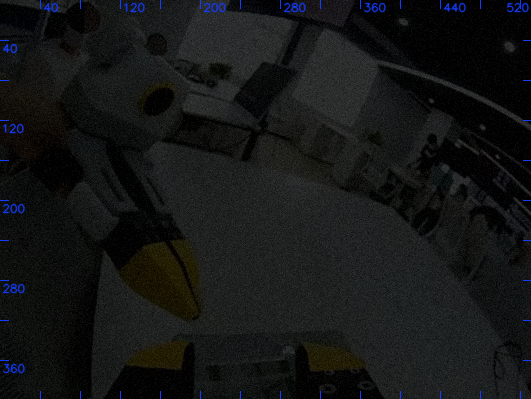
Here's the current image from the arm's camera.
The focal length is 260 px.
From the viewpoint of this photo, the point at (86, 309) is 9.4 inches away.
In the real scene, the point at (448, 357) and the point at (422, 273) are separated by 13.8 inches, point to point.
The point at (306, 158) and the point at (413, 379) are 176.2 inches apart.
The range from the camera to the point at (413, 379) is 12.6 inches.
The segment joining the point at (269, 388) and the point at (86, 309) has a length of 9.3 inches.
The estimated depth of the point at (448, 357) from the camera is 15.8 inches.
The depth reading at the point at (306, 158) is 182.9 inches.
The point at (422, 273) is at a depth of 28.4 inches.
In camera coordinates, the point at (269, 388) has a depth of 9.4 inches.
